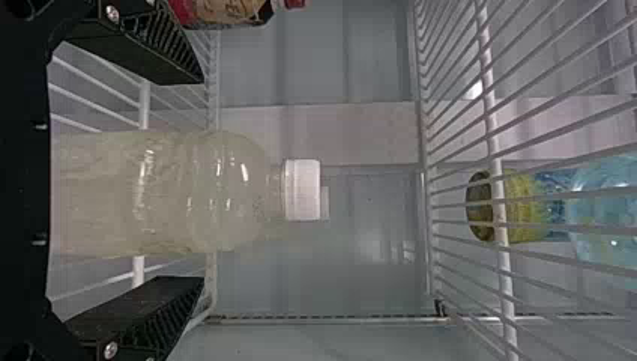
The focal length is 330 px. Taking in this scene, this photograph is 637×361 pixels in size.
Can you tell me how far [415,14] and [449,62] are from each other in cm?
8.0

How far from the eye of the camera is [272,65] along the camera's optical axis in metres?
0.47

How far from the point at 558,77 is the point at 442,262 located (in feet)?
1.00

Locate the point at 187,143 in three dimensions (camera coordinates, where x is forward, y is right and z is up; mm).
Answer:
(146, -61, 16)

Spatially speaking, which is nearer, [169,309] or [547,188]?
[169,309]

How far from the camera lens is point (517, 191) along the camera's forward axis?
250 mm

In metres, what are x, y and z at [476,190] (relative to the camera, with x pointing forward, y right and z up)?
(0.287, 0.135, -0.010)

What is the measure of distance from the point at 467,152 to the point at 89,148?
405 mm

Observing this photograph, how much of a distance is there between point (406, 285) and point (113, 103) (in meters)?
0.47

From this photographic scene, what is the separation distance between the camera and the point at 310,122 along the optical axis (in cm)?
43.5

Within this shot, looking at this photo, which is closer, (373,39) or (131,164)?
(131,164)

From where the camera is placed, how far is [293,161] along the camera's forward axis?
0.522ft

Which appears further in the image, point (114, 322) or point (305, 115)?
point (305, 115)

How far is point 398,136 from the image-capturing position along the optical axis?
0.43m

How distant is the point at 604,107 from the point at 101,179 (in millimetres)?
545

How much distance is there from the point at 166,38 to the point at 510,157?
42.1 centimetres

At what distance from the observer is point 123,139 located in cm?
14.8

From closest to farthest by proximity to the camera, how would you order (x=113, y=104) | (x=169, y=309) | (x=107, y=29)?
1. (x=107, y=29)
2. (x=169, y=309)
3. (x=113, y=104)

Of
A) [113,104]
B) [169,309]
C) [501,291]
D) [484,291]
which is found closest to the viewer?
[169,309]

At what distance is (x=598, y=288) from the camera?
41.4 centimetres

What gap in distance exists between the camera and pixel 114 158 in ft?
0.46

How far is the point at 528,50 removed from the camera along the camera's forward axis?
45.7 centimetres

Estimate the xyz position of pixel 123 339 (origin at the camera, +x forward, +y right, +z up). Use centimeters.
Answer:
(10.7, -6.6, -5.3)
